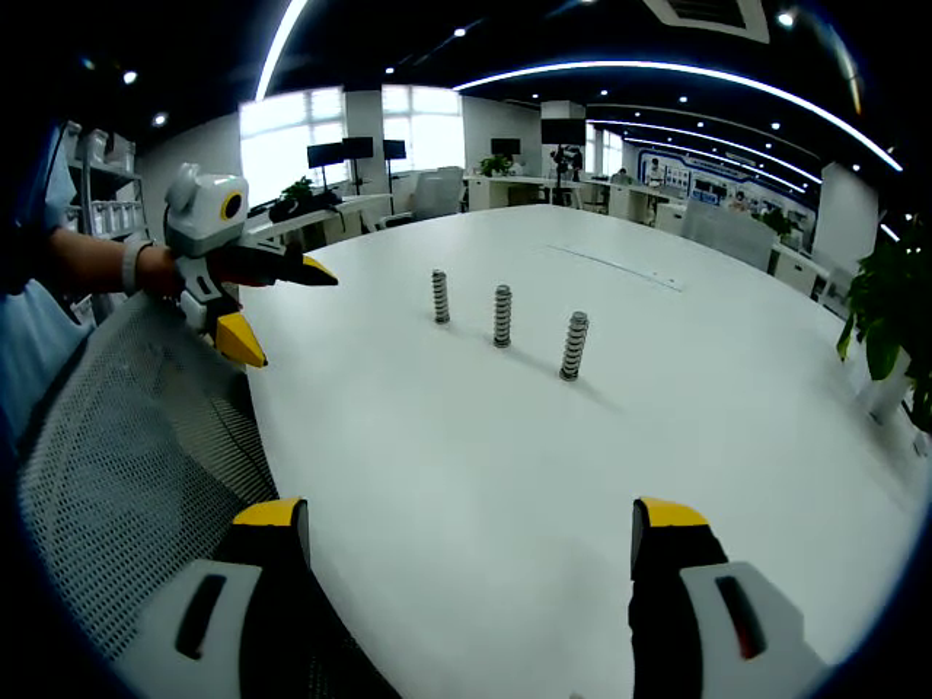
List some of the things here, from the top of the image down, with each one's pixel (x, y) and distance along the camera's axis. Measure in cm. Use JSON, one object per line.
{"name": "black monitor", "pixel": [554, 131], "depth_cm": 290.6}
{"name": "black monitor", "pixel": [498, 146], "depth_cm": 474.9}
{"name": "black monitor", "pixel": [361, 147], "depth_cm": 356.6}
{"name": "black monitor", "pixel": [393, 149], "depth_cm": 385.6}
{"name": "black monitor", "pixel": [321, 155], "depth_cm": 318.4}
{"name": "green potted plant", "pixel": [492, 165], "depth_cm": 389.9}
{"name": "white desk", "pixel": [492, 191], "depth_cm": 370.0}
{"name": "gray office chair", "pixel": [437, 192], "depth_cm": 239.8}
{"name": "white desk", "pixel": [264, 229], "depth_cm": 155.3}
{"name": "metal spring", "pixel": [440, 291], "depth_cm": 31.7}
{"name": "metal spring", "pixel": [503, 293], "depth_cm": 26.6}
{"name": "metal spring", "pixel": [578, 322], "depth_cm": 22.4}
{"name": "white desk", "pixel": [471, 423], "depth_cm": 21.8}

